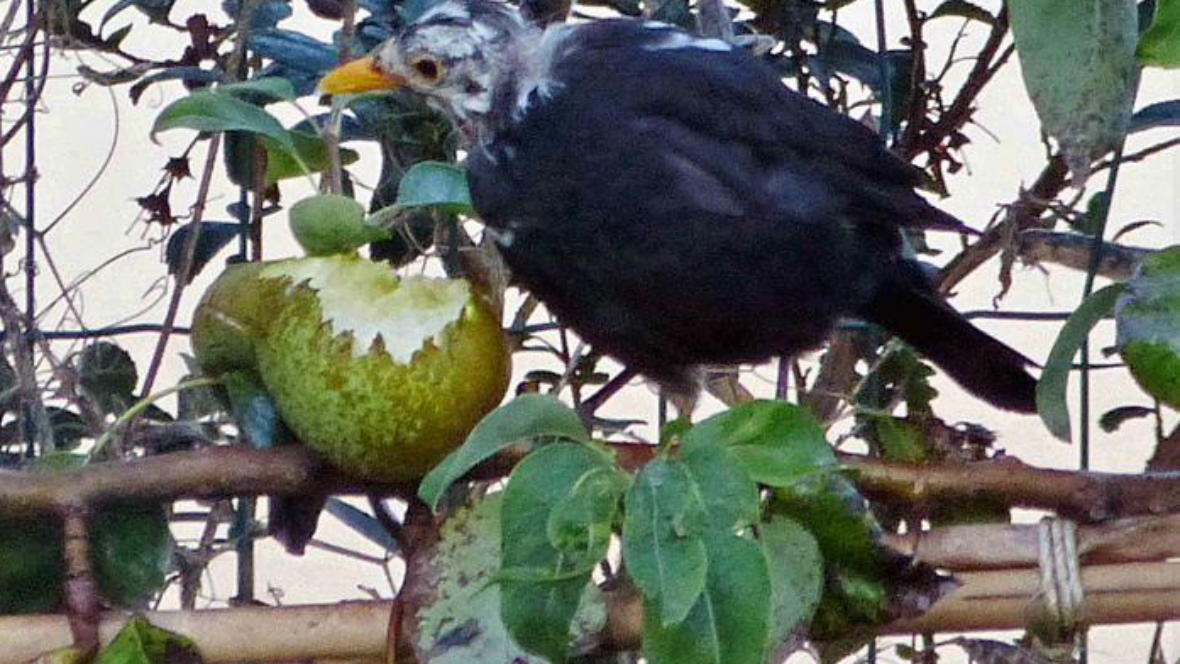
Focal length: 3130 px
Q1. Can the hand, opened 5.2 centimetres, get around the blackbird? Answer yes or no.
A1. No

Q2. farther from camera: the green leaf at pixel 1072,7 or the blackbird?
A2. blackbird

